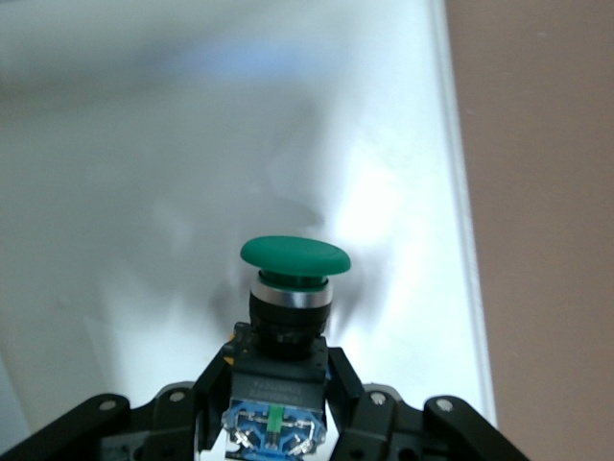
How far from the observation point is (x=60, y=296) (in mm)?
199

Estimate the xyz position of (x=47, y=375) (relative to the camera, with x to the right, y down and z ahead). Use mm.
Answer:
(-147, 80, 206)

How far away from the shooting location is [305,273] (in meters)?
0.136

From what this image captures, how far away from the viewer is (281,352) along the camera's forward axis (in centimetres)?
13.6

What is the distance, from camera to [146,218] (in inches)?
7.71

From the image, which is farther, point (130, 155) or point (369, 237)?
point (369, 237)

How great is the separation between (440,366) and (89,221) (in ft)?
0.736

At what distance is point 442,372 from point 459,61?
19.1 centimetres

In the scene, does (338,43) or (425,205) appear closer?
(338,43)

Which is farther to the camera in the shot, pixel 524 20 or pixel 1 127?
pixel 524 20

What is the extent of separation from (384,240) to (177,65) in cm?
14.4

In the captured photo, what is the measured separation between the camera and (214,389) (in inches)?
4.91

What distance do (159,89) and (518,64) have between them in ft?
0.670

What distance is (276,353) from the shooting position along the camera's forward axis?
137mm

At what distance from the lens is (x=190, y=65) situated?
187 mm

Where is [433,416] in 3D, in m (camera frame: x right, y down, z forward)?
(0.035, 0.052, 0.104)

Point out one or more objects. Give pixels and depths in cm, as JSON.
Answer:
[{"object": "white drawer floor", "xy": [145, 192], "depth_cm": 19.4}, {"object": "button", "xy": [289, 289], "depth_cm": 13.6}]

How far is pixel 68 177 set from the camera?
7.47 inches
